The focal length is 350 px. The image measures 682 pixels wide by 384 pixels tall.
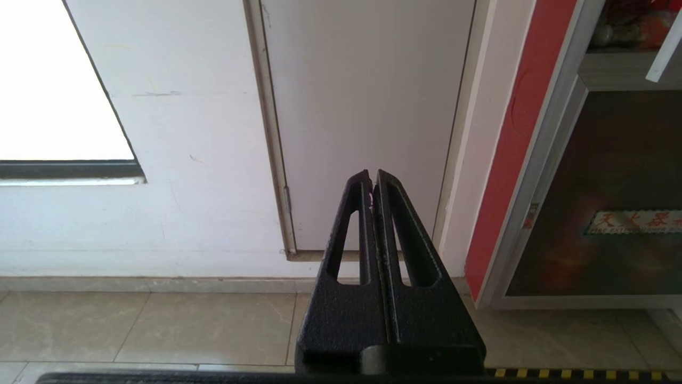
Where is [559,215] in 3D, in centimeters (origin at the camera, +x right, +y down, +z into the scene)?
(57.8, 4.5, 91.5)

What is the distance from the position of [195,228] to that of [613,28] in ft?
4.32

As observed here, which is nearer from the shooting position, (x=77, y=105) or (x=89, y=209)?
(x=77, y=105)

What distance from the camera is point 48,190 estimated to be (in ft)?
3.89

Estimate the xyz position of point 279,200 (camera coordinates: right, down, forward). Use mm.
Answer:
(-216, 9, 1197)

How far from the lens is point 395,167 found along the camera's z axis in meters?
1.10

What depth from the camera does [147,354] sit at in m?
1.27

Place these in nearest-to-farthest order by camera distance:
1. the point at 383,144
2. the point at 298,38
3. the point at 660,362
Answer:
1. the point at 298,38
2. the point at 383,144
3. the point at 660,362

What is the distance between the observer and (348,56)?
901 mm

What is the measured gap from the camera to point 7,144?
1176 millimetres

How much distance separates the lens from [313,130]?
1.03 metres

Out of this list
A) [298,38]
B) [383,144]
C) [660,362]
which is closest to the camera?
[298,38]

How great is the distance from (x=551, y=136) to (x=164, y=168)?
1097 mm

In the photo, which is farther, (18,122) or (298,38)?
(18,122)

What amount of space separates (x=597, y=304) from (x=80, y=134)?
1.80 m

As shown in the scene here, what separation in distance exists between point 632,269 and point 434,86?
82.2 cm

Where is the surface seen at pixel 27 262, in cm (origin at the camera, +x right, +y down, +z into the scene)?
(-131.5, 26.6, 142.9)

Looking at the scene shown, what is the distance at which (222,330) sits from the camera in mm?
1322

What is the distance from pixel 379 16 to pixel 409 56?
12.7cm

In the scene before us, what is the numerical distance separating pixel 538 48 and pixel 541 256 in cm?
58.6

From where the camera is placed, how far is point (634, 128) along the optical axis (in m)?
0.76

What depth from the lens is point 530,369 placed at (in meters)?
1.15

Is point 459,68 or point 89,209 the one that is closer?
point 459,68
